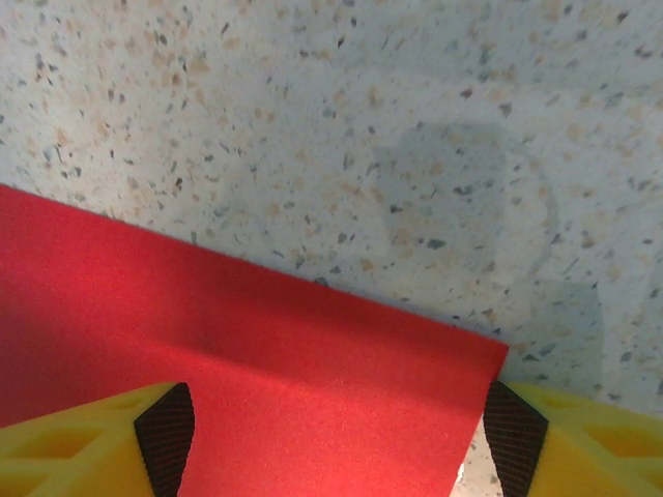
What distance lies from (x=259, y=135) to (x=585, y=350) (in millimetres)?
88

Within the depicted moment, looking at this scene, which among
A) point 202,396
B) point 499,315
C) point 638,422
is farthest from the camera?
point 202,396

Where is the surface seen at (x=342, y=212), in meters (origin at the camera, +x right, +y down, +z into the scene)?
(0.002, -0.009, 0.094)

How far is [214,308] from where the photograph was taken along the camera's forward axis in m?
0.106

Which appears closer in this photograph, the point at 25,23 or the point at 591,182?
the point at 591,182

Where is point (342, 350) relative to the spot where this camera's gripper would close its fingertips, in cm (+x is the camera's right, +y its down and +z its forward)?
(0.1, -1.1, 0.6)

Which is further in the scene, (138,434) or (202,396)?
(202,396)

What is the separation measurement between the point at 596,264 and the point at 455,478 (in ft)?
0.199

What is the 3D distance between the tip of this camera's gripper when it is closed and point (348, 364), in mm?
10

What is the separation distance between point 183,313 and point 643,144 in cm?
11.1

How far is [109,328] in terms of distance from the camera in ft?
0.378

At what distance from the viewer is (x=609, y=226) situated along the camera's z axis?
0.270 ft

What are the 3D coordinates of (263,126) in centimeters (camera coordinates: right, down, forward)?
(-1.6, -2.9, 9.5)

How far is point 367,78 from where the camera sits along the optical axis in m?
0.088

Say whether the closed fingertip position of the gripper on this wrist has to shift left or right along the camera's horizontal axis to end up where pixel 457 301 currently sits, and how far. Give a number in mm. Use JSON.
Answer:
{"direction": "right", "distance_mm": 27}

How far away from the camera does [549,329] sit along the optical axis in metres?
0.089

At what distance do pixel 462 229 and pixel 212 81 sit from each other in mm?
67

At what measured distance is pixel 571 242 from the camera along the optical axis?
8.4 centimetres

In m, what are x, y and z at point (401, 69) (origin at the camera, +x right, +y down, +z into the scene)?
(0.015, -0.039, 0.086)

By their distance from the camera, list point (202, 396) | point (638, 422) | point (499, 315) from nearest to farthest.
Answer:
point (638, 422) → point (499, 315) → point (202, 396)

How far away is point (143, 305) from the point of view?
111 mm

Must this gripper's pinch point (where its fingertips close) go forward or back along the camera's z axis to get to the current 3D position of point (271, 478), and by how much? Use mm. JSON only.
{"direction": "forward", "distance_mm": 19}

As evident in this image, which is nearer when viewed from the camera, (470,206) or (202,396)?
(470,206)

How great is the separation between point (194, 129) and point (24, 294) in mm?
76

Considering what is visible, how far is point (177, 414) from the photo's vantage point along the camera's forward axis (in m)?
0.085

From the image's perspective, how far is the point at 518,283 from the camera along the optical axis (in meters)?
0.088

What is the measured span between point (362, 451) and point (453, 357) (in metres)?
0.035
